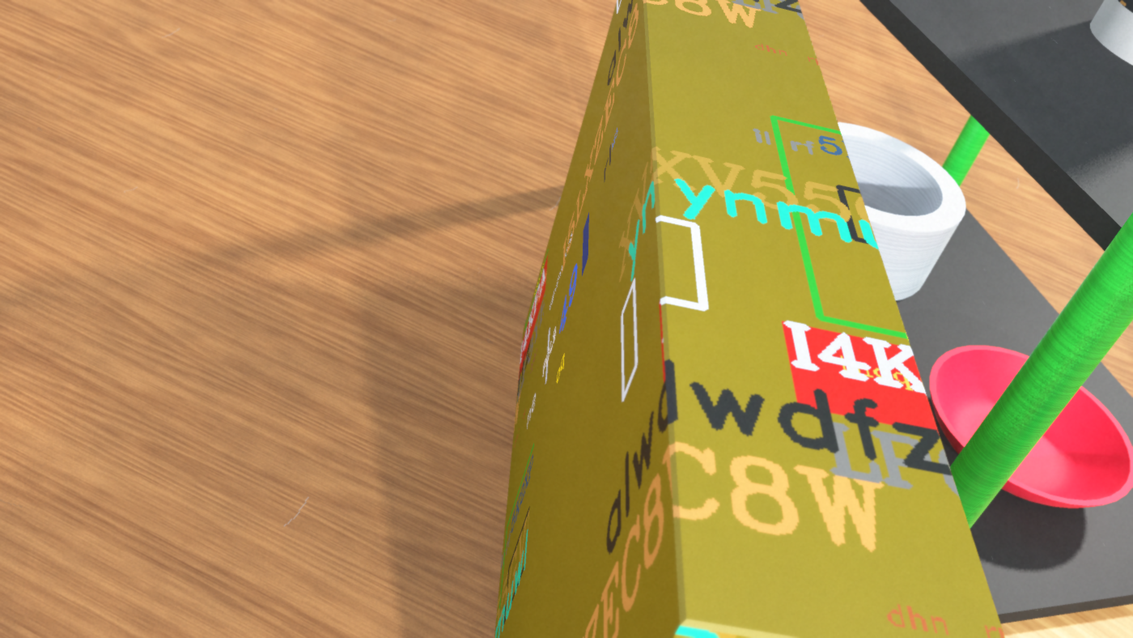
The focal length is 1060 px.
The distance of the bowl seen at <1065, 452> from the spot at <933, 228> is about 12.7 cm.
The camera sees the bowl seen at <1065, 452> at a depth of 50.2 cm.
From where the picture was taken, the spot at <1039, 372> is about 30.4 cm away.
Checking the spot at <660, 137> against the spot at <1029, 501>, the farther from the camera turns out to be the spot at <1029, 501>.
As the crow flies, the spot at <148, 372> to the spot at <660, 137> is 26.1 cm.
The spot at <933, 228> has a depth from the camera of 54.3 cm.
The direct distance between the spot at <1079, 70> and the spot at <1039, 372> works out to 12.8 cm.
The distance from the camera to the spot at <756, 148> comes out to 26.9 cm.
